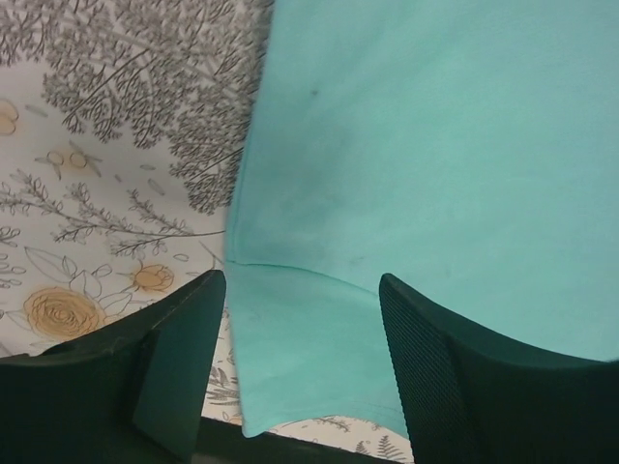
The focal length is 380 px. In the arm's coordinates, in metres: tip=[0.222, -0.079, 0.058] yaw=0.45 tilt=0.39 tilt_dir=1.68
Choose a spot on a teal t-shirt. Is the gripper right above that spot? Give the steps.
Teal t-shirt: pixel (432, 140)
Going straight down, the gripper lands at: (287, 228)
Offset right in the image ≈ 0.066 m
Offset up in the image ≈ 0.042 m
Image right, in the arm's axes = (cos(yaw), sin(yaw)) = (cos(0.45), sin(0.45)) = (0.900, 0.435)
Image up, in the arm's axes = (-sin(yaw), cos(yaw)) = (-0.435, 0.900)
Move = offset right × image right + offset up × image up = 0.066 × (0.900, 0.435) + 0.042 × (-0.435, 0.900) = (0.041, 0.067) m
New position = tip + move = (0.222, -0.079) + (0.041, 0.067) = (0.263, -0.012) m
Length of the move = √(0.041² + 0.067²) = 0.079 m
Lined up (within 0.02 m)? 0.079 ≥ 0.02, so no
